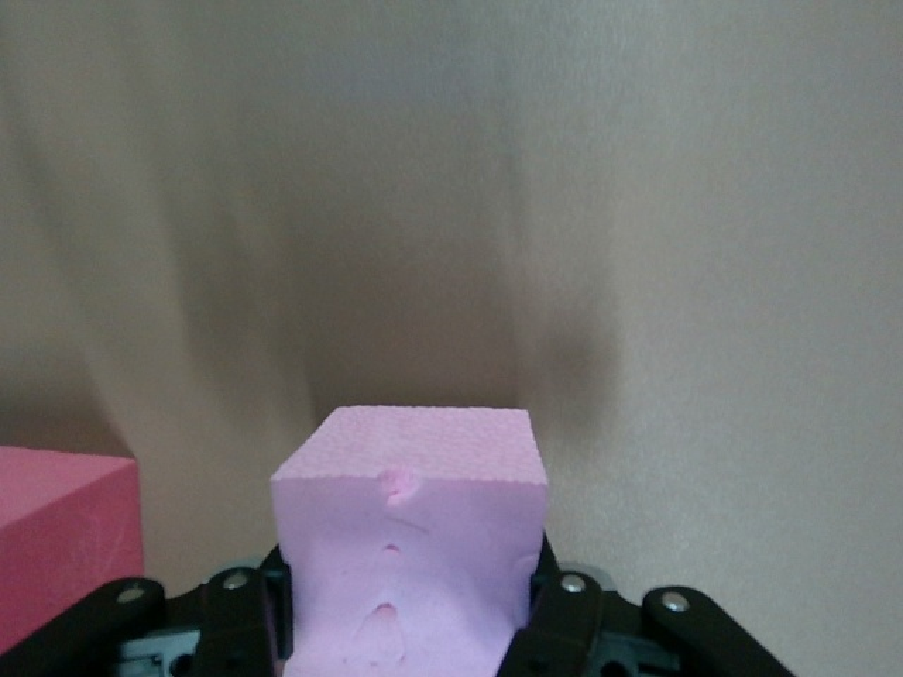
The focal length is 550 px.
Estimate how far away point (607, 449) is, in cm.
17.9
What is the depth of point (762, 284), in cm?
16.5
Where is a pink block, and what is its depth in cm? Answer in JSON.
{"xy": [409, 507], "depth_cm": 11.3}
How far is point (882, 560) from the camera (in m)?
0.171
